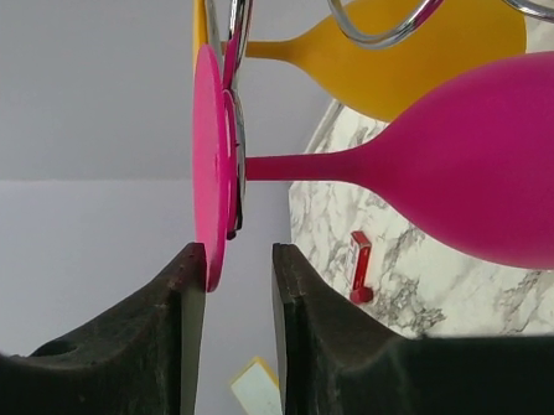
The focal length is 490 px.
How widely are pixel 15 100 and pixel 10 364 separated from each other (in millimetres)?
809

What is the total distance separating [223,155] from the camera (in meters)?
0.119

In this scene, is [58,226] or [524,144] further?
[58,226]

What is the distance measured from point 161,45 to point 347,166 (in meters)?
0.539

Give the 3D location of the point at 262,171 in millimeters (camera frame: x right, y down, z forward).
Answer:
(-5, -12, 158)

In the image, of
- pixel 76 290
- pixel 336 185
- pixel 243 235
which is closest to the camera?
pixel 336 185

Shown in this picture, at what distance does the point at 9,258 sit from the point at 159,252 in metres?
0.293

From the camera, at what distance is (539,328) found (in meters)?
0.343

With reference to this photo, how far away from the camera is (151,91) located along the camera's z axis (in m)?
0.731

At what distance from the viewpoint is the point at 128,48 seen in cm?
63.4

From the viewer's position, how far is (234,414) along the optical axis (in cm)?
94.6

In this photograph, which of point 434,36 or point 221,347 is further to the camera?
point 221,347

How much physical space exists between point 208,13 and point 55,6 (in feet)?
1.400

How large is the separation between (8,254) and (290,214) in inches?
22.70

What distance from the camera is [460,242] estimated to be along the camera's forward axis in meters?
0.168

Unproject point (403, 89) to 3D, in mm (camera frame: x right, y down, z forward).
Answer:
(66, -62, 256)

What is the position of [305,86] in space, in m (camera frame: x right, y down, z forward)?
(0.044, -0.188, 0.751)

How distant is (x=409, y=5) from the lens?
250 mm

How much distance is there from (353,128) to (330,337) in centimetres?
63.5

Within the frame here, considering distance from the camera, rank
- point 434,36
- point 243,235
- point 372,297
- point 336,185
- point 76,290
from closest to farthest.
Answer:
point 434,36 < point 372,297 < point 336,185 < point 76,290 < point 243,235

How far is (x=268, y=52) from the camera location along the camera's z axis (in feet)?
0.856

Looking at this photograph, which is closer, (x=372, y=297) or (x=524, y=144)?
(x=524, y=144)

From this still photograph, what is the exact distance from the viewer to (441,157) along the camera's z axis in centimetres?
15.2
